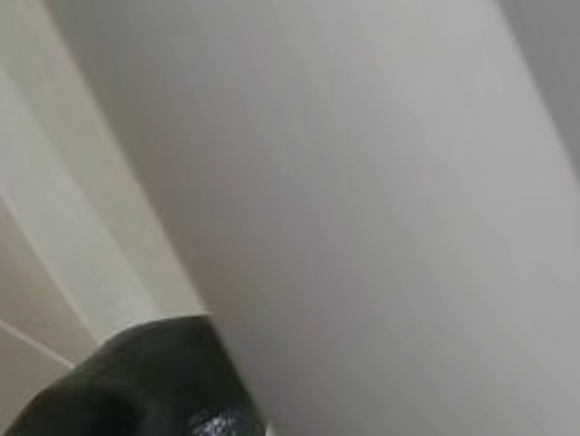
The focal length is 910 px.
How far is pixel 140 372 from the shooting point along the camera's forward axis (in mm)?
76

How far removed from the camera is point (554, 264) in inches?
2.54

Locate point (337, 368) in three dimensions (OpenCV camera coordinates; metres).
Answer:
(0.004, 0.011, 0.067)

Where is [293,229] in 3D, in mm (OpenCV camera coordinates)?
(0, 1, 66)

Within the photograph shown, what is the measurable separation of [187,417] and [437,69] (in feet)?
0.110

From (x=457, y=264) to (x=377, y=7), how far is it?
0.019 meters

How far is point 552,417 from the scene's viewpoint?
2.45 inches

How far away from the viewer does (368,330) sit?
65 mm

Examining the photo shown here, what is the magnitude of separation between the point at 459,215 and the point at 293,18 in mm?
18

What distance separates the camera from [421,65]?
0.212ft

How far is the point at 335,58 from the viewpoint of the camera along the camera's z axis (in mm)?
65

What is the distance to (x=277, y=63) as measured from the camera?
6.5cm

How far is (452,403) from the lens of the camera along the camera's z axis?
0.063 metres

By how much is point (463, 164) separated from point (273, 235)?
0.015 m

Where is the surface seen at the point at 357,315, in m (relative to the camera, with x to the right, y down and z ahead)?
(0.005, 0.007, 0.066)

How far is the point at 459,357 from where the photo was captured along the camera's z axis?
6.3 centimetres
